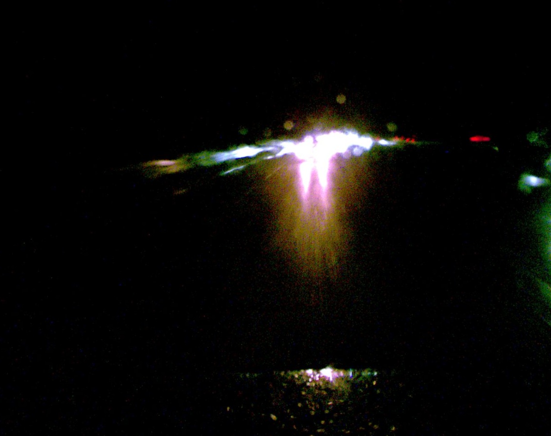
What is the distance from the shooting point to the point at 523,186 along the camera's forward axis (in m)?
12.6

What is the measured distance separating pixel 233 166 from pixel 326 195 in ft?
46.2

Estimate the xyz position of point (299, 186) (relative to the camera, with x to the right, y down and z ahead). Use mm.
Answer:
(823, -1070, 15259)

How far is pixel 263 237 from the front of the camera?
7.82 metres

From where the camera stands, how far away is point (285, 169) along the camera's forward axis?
23410mm

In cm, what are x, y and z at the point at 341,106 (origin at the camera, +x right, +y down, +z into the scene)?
(48, -81, 316)

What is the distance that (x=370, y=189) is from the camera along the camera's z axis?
1350cm

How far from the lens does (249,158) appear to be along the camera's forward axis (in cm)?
3320

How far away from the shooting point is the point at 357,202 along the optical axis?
441 inches

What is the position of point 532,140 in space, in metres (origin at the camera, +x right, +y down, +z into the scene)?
(8.80, -2.56, 14.20)

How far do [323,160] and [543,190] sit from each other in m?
18.2

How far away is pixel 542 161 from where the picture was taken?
13.1 m

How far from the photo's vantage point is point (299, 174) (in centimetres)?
2041

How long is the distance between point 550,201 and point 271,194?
7.44 metres

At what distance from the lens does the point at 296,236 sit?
7771 millimetres
